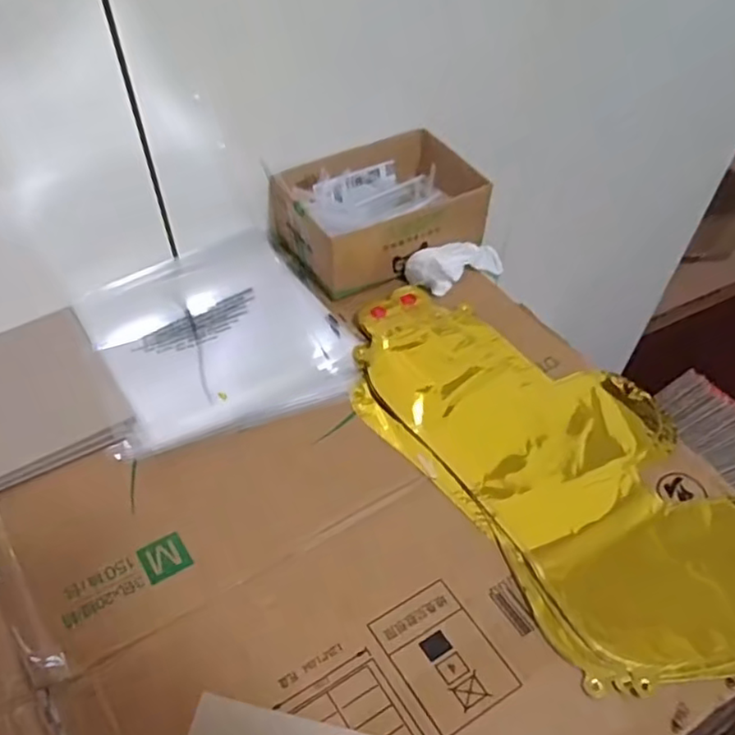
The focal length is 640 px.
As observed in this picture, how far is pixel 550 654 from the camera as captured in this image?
1.349ft

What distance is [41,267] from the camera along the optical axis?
604 millimetres

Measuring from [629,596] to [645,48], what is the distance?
1.172m

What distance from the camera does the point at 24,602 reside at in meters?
0.424

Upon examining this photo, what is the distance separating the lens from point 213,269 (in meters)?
0.701

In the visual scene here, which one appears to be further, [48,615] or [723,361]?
[723,361]

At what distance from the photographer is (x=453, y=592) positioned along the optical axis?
44.0cm

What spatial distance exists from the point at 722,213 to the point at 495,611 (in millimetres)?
1383

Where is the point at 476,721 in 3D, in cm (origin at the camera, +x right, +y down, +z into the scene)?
(7.1, 22.9, 38.1)

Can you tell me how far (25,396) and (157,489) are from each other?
165 mm

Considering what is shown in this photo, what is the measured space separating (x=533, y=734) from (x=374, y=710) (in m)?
0.102

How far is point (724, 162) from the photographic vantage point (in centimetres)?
124.1

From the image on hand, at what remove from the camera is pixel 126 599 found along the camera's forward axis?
429 mm

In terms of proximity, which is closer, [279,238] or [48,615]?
[48,615]

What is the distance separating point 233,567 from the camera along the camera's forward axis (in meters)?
0.447

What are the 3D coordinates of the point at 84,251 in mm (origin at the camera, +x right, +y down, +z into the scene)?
(-268, -104, 620)

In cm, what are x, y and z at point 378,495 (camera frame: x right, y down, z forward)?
(0.8, 10.3, 49.1)

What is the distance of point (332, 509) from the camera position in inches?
18.92

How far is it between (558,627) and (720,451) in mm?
534

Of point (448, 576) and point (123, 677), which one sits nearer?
point (123, 677)

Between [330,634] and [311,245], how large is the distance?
1.222 ft

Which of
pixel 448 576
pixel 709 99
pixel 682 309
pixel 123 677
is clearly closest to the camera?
pixel 123 677

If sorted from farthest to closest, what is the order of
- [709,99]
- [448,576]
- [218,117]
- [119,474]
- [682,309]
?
[682,309] → [709,99] → [218,117] → [119,474] → [448,576]
